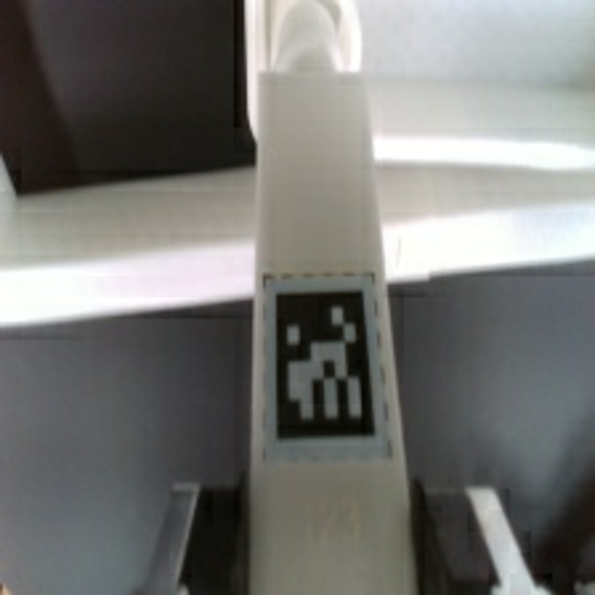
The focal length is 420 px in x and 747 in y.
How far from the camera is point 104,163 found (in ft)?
0.663

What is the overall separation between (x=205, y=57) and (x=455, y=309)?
0.163m

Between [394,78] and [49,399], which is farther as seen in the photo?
[49,399]

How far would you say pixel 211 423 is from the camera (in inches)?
11.51

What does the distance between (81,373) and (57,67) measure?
124 mm

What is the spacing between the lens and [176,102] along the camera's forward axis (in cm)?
19.0

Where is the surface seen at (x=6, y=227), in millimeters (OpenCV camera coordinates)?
(-141, -18, 200)

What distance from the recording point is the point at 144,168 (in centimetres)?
20.4

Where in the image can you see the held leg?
(325, 240)

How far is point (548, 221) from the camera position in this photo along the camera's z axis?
0.621ft

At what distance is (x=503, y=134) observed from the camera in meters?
0.192

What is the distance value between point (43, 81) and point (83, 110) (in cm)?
1.7

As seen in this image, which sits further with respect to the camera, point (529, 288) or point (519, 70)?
point (529, 288)

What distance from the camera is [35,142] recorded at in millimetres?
196

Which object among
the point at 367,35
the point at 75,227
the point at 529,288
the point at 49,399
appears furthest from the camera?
the point at 49,399

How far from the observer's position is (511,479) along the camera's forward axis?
338 millimetres

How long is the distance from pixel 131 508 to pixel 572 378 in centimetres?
32.9

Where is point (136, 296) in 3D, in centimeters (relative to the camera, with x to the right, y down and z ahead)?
(-7.7, 0.1, 19.6)
